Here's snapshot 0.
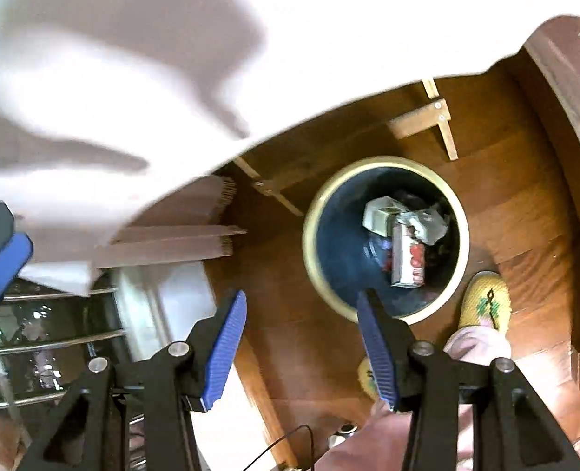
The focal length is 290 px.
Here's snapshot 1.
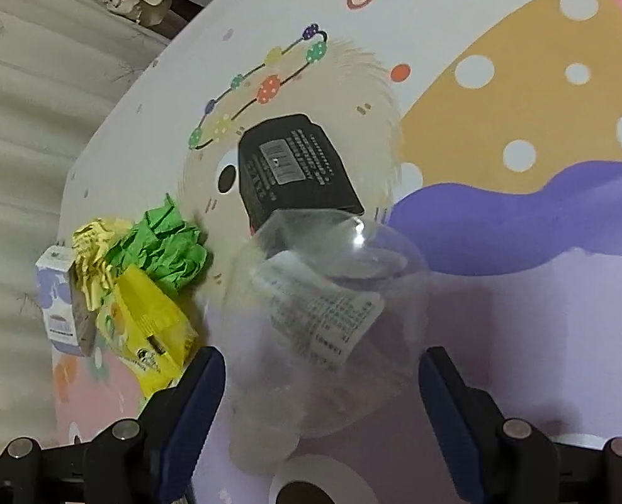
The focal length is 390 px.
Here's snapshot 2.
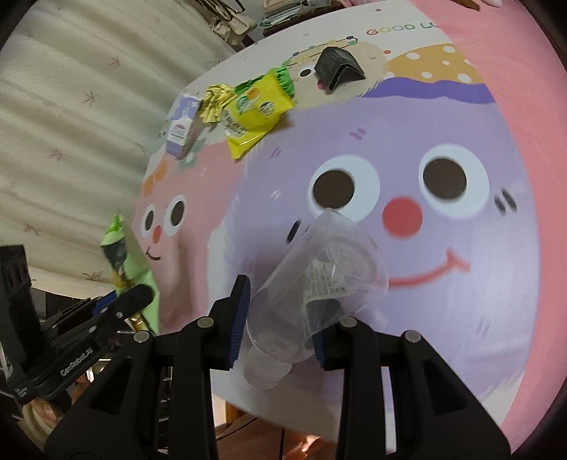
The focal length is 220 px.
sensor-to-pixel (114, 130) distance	425 millimetres.
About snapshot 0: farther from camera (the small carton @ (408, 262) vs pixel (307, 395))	Pixel (307, 395).
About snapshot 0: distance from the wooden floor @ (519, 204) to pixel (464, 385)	566 millimetres.
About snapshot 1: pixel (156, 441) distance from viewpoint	72 millimetres.
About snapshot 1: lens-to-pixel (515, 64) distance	122 millimetres.
